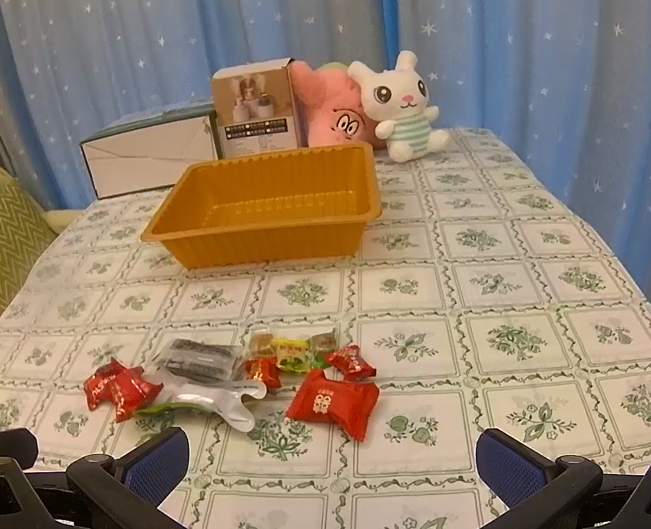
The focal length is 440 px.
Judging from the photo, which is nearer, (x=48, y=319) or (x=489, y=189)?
(x=48, y=319)

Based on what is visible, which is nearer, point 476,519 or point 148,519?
point 148,519

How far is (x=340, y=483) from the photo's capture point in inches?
10.84

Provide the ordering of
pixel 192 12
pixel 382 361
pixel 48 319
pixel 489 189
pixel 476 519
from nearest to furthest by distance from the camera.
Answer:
pixel 476 519 < pixel 382 361 < pixel 48 319 < pixel 489 189 < pixel 192 12

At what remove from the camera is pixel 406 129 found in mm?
700

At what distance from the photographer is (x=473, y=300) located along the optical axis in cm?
42.1

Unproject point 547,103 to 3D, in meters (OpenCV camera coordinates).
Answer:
(0.479, -0.368, 0.844)

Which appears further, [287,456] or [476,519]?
[287,456]

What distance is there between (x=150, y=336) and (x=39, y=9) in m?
1.29

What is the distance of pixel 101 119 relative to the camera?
1.19 metres

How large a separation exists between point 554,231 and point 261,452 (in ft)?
1.43

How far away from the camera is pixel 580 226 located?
0.51m

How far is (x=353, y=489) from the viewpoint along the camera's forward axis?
270 mm

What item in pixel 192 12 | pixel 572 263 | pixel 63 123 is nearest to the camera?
pixel 572 263

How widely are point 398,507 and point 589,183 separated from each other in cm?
92.2

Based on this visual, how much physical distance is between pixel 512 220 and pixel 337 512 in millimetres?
427

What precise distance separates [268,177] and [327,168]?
85mm

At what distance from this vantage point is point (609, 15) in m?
0.67

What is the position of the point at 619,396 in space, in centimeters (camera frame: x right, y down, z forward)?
(24.1, 10.0, 29.2)

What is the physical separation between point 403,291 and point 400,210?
0.562 ft

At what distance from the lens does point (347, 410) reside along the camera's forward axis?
304 millimetres

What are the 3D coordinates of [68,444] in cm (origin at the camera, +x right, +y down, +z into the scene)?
(-23.0, 15.1, 32.1)

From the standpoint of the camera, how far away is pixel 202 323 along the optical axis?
0.44 metres
